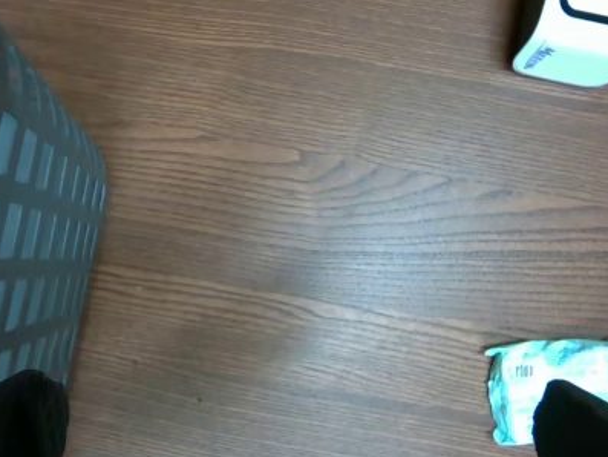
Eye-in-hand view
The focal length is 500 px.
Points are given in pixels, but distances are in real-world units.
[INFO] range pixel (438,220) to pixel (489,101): 11.6 centimetres
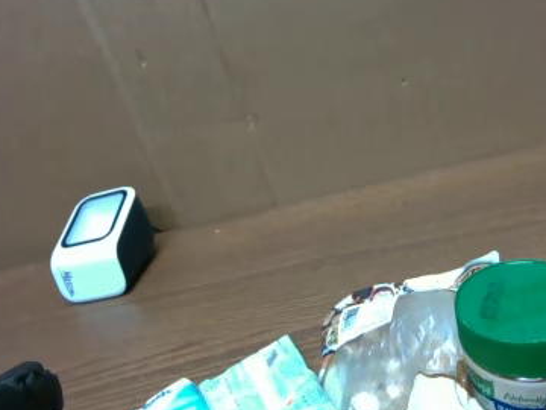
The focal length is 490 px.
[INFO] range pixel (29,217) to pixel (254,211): 34.4 centimetres
